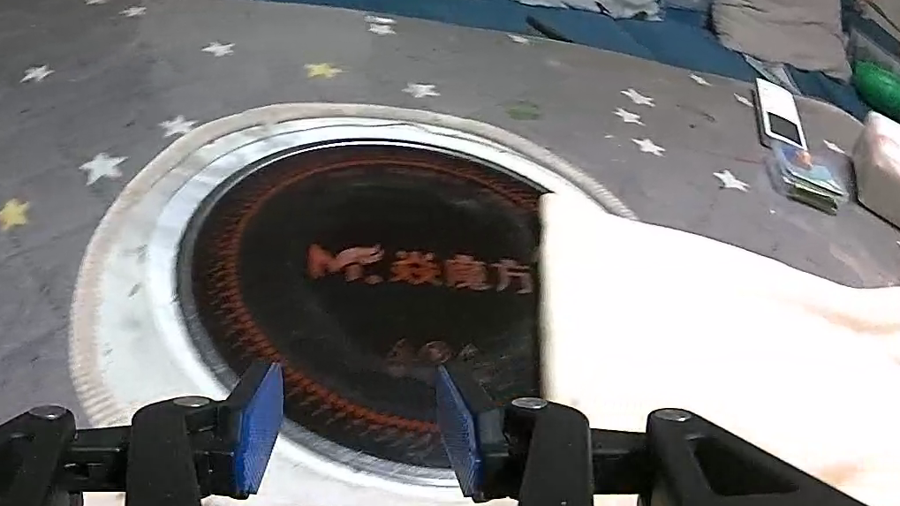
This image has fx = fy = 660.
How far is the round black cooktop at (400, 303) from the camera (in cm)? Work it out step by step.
Real size: about 16.9 cm
Edges: (182, 302), (538, 305)
Apparent size = sqrt((538 - 182)^2 + (305 - 302)^2) = 356 px
Depth = focal length * real size / apparent size = 660 * 16.9 / 356 = 31.3 cm
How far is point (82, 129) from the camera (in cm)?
37.3
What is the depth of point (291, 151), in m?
0.388
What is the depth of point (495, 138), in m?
0.435
